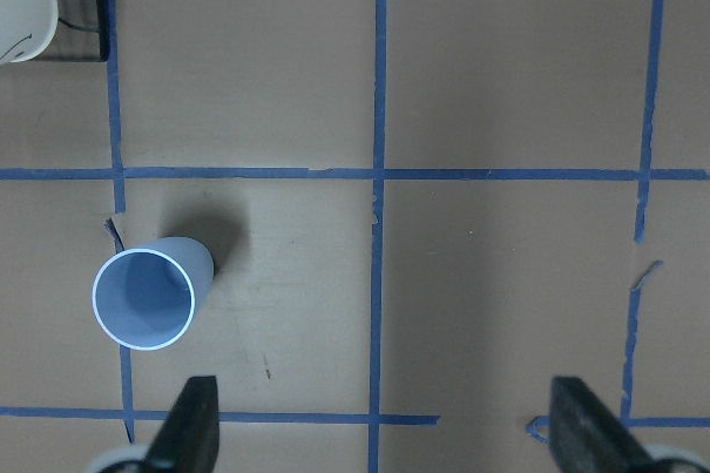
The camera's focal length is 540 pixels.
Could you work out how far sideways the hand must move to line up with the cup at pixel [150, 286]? 184 mm to the left
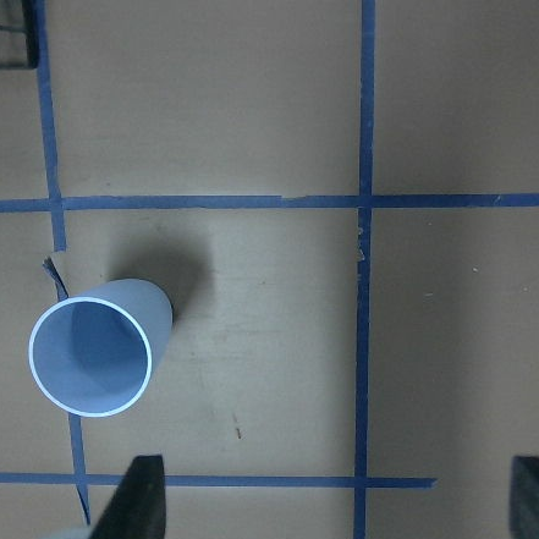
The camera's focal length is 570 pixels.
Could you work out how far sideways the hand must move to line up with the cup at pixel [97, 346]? 160 mm to the left
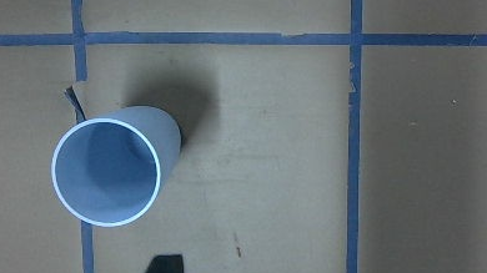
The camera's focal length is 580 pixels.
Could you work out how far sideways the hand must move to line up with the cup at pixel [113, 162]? 184 mm to the left
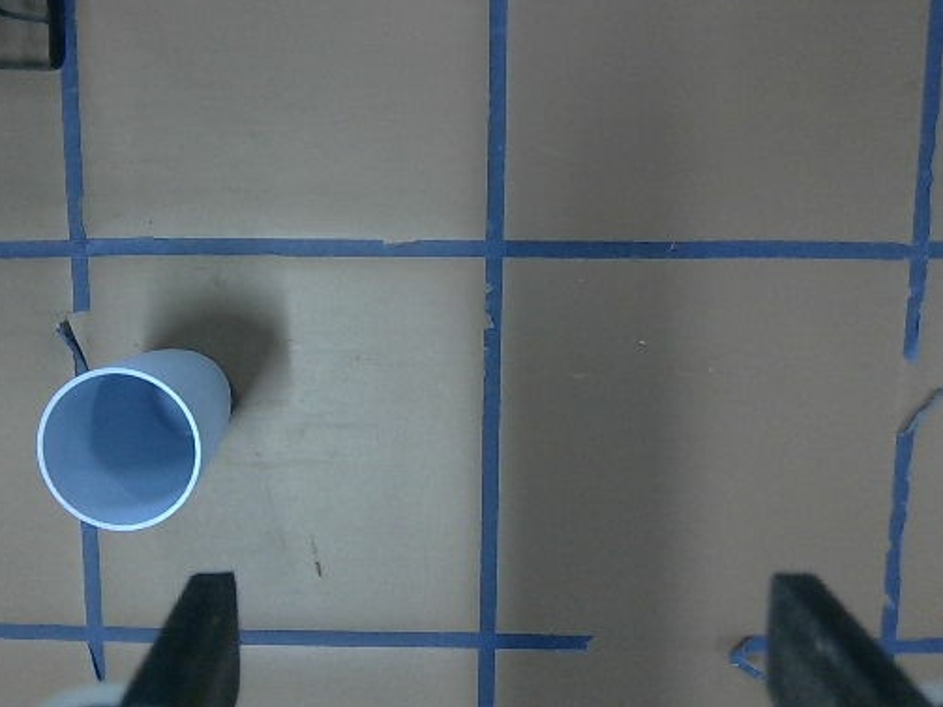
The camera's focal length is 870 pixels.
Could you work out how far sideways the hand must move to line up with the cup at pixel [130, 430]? 184 mm to the left
